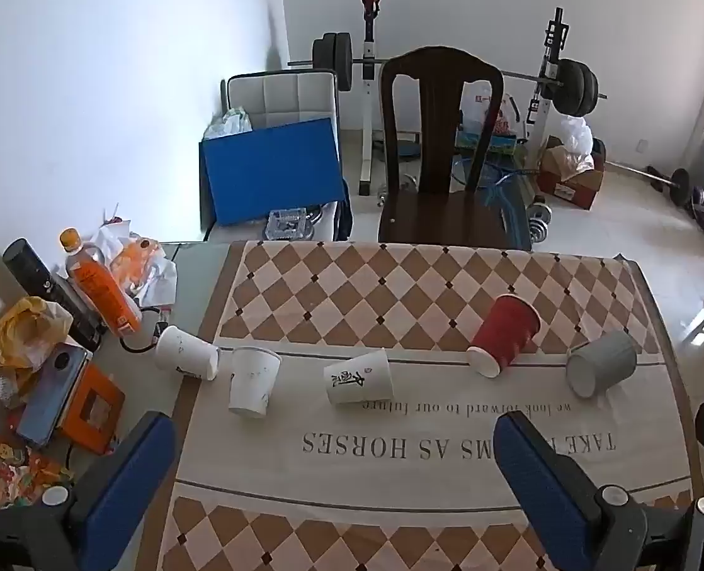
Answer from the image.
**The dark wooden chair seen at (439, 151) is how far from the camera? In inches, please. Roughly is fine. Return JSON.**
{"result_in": 51}

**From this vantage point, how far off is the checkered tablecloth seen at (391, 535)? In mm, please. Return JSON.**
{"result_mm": 416}

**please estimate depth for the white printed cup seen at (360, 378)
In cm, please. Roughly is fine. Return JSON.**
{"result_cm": 50}

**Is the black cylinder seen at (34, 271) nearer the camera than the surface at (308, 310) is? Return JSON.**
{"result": true}

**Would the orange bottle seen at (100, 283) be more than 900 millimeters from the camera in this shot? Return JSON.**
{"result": false}

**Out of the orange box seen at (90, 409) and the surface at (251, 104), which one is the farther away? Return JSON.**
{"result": "surface at (251, 104)"}

